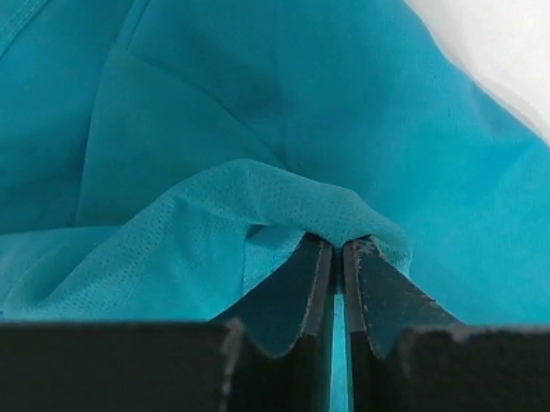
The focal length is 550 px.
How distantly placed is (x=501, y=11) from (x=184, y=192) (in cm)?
15.3

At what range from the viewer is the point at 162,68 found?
21.8 centimetres

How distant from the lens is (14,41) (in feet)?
0.697

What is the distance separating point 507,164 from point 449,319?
7.14 inches

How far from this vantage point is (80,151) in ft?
0.746

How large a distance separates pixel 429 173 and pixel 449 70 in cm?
4.5

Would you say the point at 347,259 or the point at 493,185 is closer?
the point at 347,259

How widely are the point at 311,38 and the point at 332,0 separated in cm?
1.7

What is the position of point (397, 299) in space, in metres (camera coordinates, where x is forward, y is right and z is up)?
(0.087, 0.020, -0.015)

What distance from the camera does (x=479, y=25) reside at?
220 mm

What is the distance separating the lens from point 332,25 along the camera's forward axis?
212 millimetres

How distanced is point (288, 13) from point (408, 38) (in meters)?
0.049

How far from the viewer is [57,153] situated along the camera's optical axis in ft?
0.746

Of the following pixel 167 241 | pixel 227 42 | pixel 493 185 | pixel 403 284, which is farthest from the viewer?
pixel 493 185

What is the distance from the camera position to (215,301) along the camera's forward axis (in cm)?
19.1

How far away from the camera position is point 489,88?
0.750 ft

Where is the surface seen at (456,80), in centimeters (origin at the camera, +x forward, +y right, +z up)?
(22.1, 7.7, 5.3)

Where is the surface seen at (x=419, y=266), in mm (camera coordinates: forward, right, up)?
(251, 68, -28)

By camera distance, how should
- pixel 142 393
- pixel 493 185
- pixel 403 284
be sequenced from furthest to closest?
pixel 493 185
pixel 403 284
pixel 142 393

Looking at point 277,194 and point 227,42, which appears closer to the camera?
point 277,194

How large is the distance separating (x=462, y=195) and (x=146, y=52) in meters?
0.149

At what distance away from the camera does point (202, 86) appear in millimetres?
221
